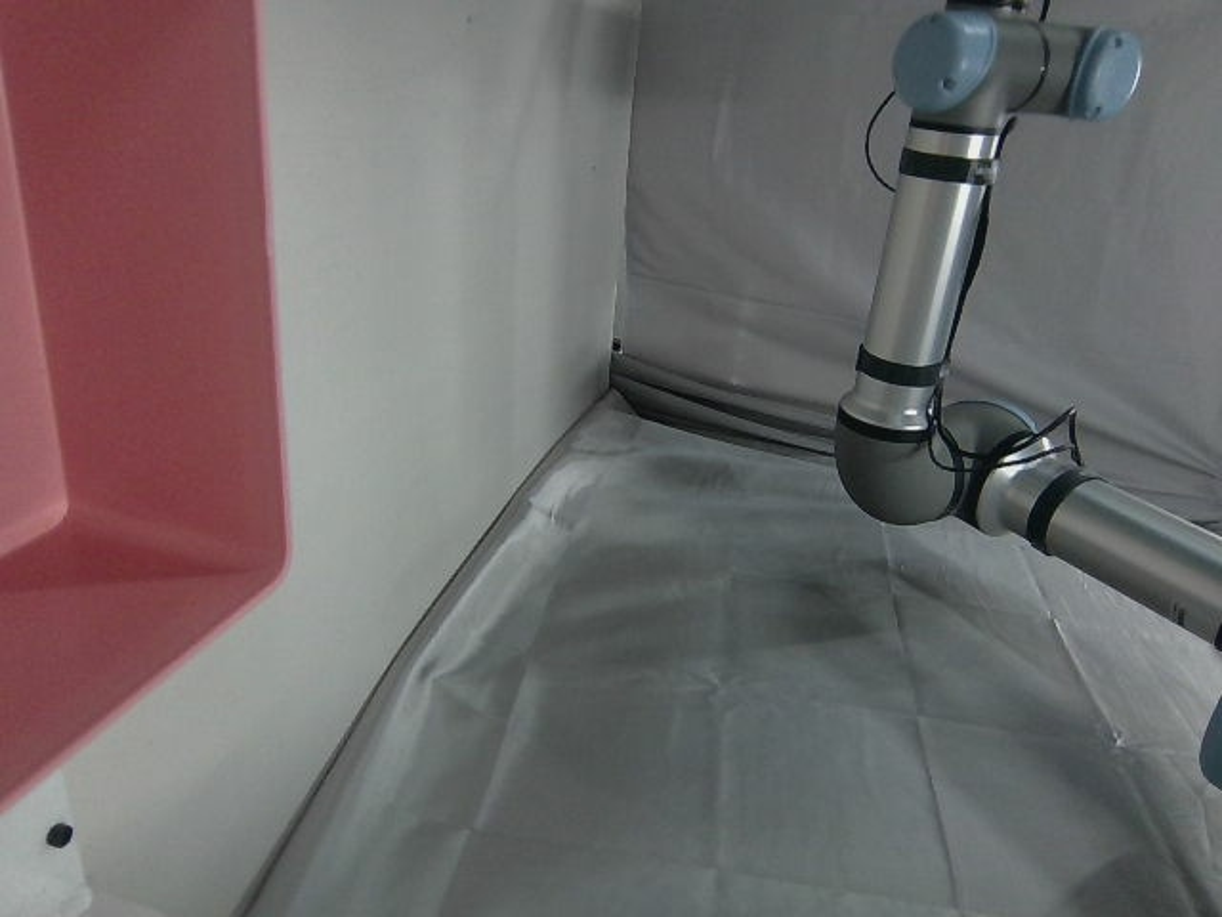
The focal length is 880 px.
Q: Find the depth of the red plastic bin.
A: about 369 mm
